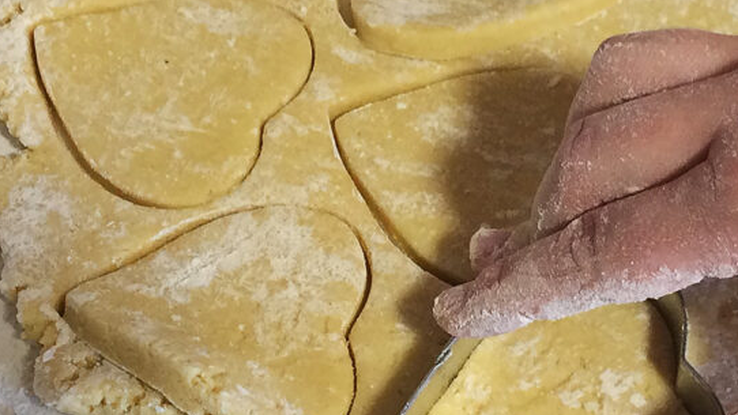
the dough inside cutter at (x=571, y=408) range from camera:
40.1 cm
